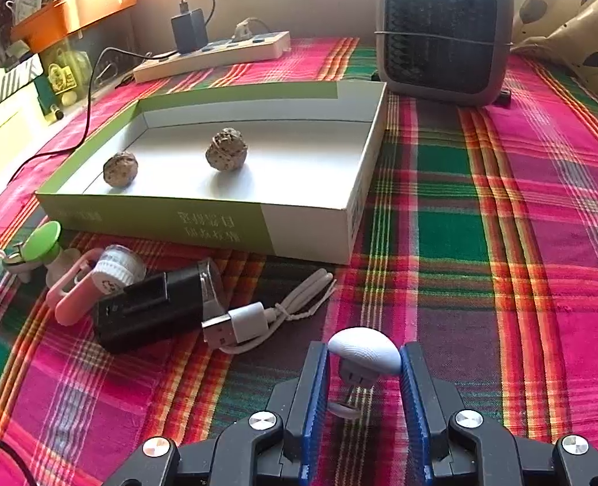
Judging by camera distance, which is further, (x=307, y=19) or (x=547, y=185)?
(x=307, y=19)

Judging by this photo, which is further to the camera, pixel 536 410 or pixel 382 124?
pixel 382 124

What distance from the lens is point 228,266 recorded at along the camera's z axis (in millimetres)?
180

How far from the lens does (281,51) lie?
0.449m

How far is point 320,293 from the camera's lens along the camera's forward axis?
0.524 feet

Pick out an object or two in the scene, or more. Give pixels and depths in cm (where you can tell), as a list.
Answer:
- black box (156, 306): 14.4 cm
- white USB cable (259, 318)
- grey fan heater (446, 30): 23.2 cm
- white round case (114, 270): 15.9 cm

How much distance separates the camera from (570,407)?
0.322ft

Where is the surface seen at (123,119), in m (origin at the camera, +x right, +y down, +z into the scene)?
(-0.171, -0.117, 0.293)

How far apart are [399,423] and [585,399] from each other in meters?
0.081

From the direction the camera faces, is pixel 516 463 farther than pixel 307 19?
No

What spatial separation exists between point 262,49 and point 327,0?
18.4 centimetres

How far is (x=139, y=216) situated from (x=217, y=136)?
0.257 ft

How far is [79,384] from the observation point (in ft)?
0.471

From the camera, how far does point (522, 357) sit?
0.390 feet

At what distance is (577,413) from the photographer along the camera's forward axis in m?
0.095

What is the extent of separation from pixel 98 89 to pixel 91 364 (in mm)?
616

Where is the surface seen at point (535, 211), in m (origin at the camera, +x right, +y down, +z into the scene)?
(0.138, -0.021, 0.175)

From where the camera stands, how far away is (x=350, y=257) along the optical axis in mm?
165
